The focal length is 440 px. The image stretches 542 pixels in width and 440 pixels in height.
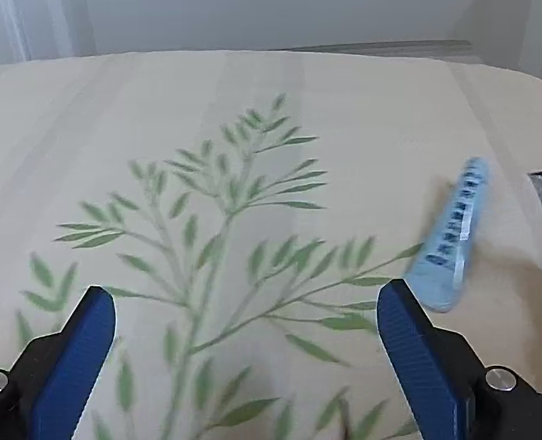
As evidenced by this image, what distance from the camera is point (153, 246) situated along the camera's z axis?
19.3 cm

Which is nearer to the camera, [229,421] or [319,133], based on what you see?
[229,421]

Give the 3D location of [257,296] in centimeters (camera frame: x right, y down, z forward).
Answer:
(-0.5, 3.1, 17.5)

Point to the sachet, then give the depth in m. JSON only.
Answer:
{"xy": [450, 248], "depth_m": 0.178}

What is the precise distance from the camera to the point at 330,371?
0.151 metres

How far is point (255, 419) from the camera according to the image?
138 mm

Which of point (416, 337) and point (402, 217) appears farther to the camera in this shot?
point (402, 217)

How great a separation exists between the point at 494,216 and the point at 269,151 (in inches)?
4.99

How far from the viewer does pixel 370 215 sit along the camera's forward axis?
0.676 ft

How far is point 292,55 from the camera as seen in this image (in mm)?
337

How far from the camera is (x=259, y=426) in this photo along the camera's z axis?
0.136 meters

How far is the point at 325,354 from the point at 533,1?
73.5 centimetres

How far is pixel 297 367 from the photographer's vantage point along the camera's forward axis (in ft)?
0.499

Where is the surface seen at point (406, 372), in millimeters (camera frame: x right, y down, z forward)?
(33, 38, 99)

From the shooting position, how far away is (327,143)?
0.249 m

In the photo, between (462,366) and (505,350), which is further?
(505,350)

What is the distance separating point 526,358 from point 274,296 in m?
0.107

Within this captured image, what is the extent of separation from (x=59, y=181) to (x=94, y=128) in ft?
0.178
